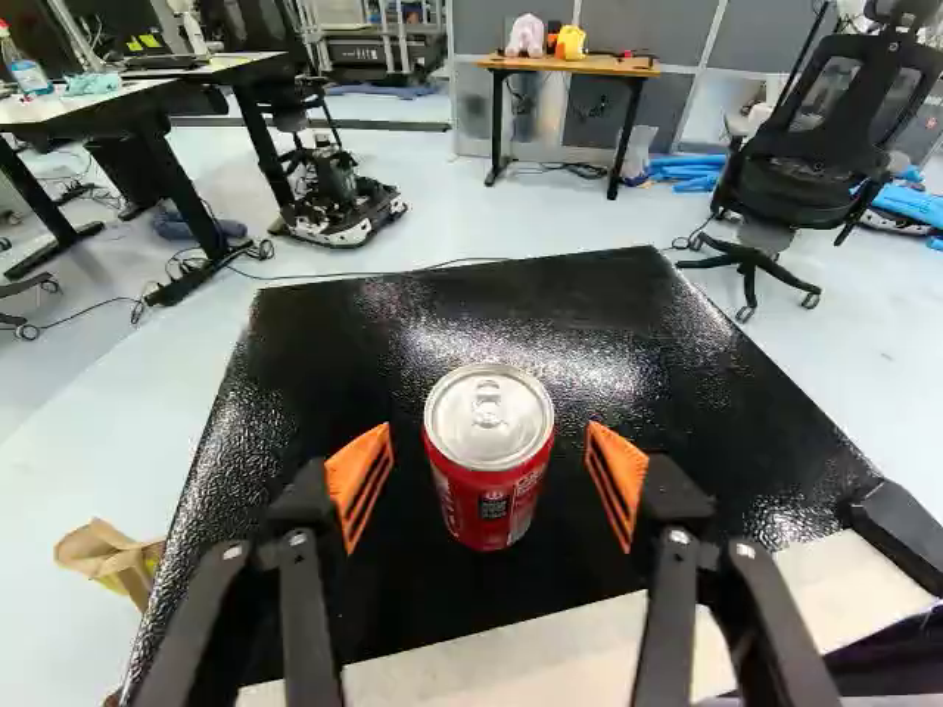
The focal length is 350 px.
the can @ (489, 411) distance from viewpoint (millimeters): 146
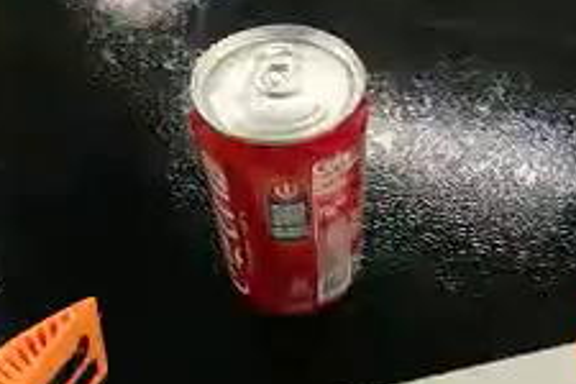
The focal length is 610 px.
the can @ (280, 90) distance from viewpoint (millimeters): 186
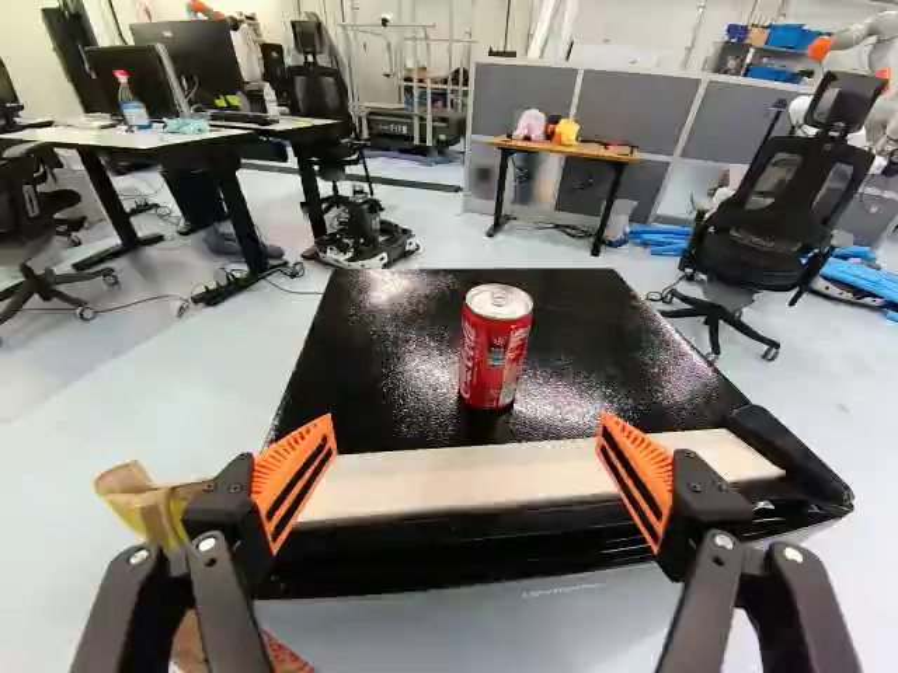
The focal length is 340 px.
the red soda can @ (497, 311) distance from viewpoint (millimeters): 260
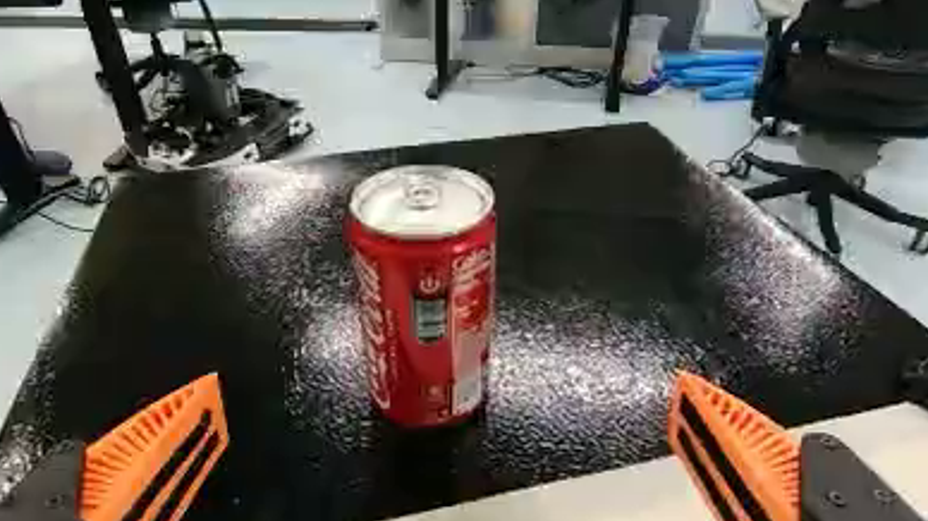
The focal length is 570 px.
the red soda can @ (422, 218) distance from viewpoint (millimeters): 208
